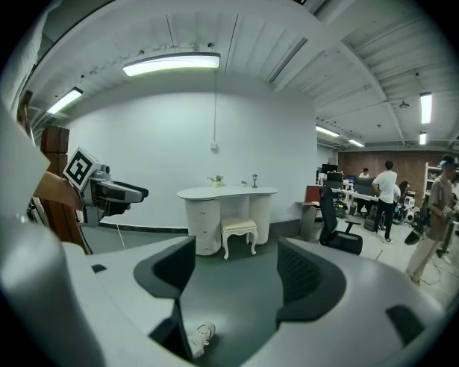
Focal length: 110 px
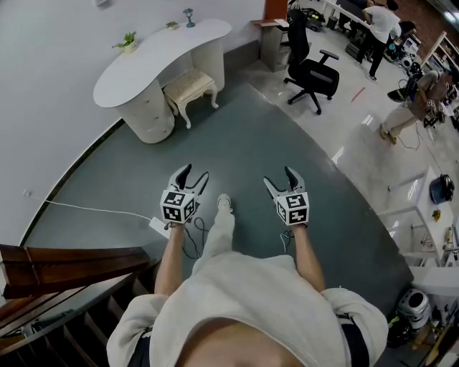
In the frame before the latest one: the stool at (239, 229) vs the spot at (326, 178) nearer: The stool at (239, 229)
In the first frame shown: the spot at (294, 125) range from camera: 5.7 ft
